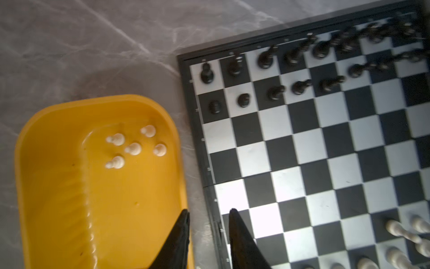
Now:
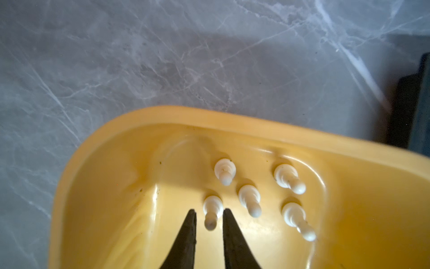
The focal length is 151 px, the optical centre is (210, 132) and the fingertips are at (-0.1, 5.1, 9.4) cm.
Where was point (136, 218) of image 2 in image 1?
[75, 183]
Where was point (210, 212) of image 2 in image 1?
[115, 165]
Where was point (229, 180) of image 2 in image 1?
[118, 142]
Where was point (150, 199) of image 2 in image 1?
[83, 171]
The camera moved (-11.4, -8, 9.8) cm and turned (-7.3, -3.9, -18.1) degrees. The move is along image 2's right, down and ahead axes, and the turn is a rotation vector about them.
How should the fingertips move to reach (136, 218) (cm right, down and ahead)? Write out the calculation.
Match in image 1: (75, 183)
Lens distortion: small
Without the rotation = (75, 183) rotated by (7.3, 3.9, 18.1) degrees = (89, 121)
Disparity in y = 121 − 218 = -97 px
Pixels from centre = 121 − 132 = -11 px
Depth = (focal length × move down − pixels from centre × move ahead) ÷ disparity = (151 × (-8) − (-11) × 9.8) ÷ (-97) = (-1208 − (-107.8)) ÷ (-97) = -1100.2 ÷ (-97) = 11.3 cm
Right of the camera ≈ -5.5 cm
Down from the camera ≈ 6.1 cm
Offset = (right, down, depth) − fingertips = (-5.5, 6.1, 11.3) − (-0.1, 5.1, 9.4) = (-5.4, 1.0, 1.9) cm
Between the fingers? no
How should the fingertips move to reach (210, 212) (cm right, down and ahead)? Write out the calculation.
Match in image 1: (115, 165)
Lens distortion: small
Without the rotation = (115, 165) rotated by (7.3, 3.9, 18.1) degrees = (127, 117)
Disparity in y = 117 − 212 = -95 px
Pixels from centre = 117 − 132 = -15 px
Depth = (focal length × move down − pixels from centre × move ahead) ÷ disparity = (151 × (-8) − (-15) × 9.8) ÷ (-95) = (-1208 − (-147)) ÷ (-95) = -1061 ÷ (-95) = 11.2 cm
Right of the camera ≈ 0.0 cm
Down from the camera ≈ 5.6 cm
Offset = (right, down, depth) − fingertips = (0.0, 5.6, 11.2) − (-0.1, 5.1, 9.4) = (0.1, 0.5, 1.8) cm
Between the fingers? maybe
